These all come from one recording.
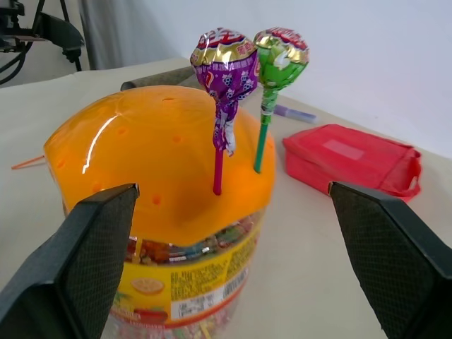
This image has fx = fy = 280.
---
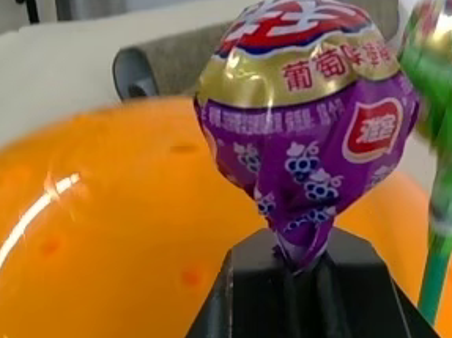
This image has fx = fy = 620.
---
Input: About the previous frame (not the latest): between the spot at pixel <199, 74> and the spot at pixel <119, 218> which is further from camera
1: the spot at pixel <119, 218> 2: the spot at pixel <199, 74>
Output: 2: the spot at pixel <199, 74>
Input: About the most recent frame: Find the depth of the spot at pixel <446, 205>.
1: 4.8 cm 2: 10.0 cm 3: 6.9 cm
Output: 2: 10.0 cm
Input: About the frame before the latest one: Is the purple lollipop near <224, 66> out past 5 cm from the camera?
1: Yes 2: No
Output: 1: Yes
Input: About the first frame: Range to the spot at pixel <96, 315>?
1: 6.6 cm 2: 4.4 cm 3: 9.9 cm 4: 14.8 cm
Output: 1: 6.6 cm
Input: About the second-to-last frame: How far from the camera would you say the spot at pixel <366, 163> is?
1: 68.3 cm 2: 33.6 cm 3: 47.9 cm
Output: 3: 47.9 cm
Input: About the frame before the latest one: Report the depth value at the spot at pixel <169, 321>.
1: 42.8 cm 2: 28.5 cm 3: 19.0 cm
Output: 3: 19.0 cm
